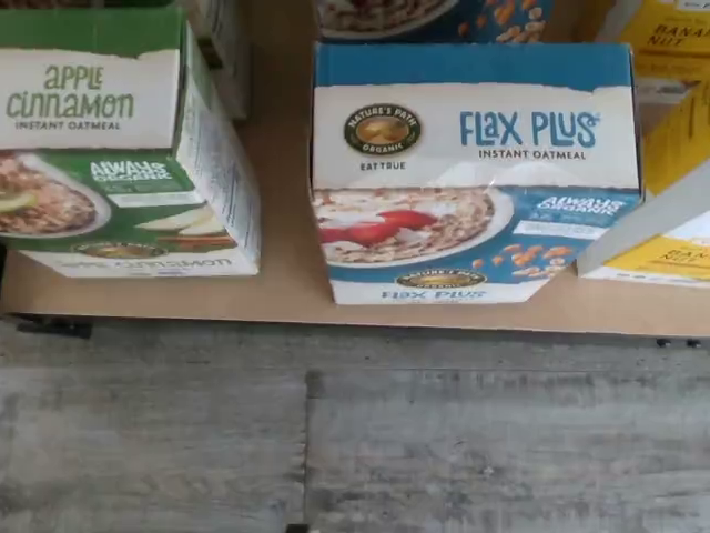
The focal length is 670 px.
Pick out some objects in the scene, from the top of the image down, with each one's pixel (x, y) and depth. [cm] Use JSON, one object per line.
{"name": "yellow oatmeal box", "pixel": [669, 40], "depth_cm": 38.2}
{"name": "green oatmeal box", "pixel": [121, 156], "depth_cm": 25.3}
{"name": "blue oatmeal box", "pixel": [443, 173], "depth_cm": 24.8}
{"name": "yellow oatmeal box", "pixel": [666, 240], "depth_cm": 33.0}

